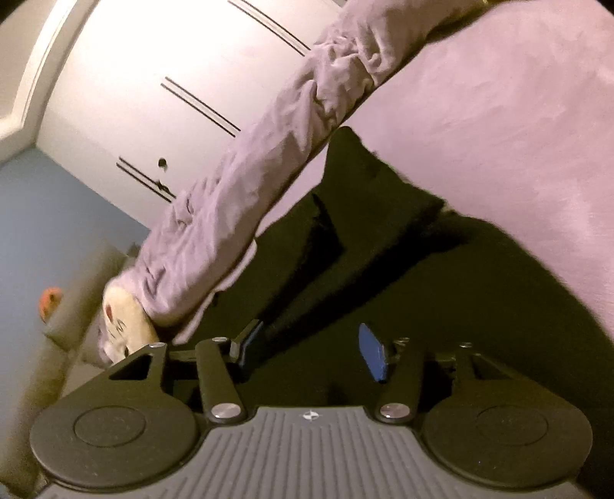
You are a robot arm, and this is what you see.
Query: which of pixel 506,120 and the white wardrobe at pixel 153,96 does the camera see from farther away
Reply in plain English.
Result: Measured from the camera, the farther of pixel 506,120 and the white wardrobe at pixel 153,96 is the white wardrobe at pixel 153,96.
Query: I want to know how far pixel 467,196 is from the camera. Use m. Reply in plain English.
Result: The distance from the camera to pixel 467,196 is 0.18 m.
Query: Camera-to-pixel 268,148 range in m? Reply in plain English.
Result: The distance from the camera to pixel 268,148 comes out to 0.52 m.
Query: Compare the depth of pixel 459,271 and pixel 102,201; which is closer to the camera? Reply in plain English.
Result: Of pixel 102,201 and pixel 459,271, the one nearer the lens is pixel 459,271.
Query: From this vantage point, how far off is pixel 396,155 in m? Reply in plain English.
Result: Seen from the camera, pixel 396,155 lies at a depth of 0.28 m.
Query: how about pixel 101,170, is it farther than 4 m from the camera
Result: no
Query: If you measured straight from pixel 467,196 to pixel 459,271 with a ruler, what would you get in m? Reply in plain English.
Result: The 3D distance between pixel 467,196 and pixel 459,271 comes to 0.07 m.
